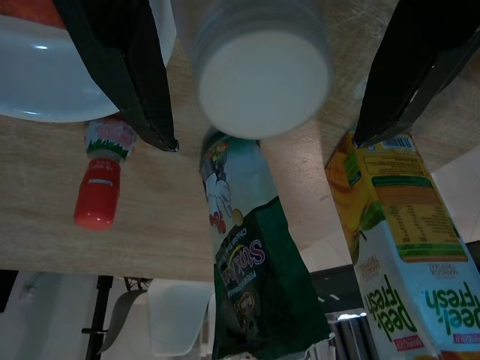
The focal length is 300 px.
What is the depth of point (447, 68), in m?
0.069
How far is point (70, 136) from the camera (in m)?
0.272
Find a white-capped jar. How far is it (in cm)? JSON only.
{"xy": [259, 52], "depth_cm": 7.3}
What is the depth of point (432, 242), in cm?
22.5
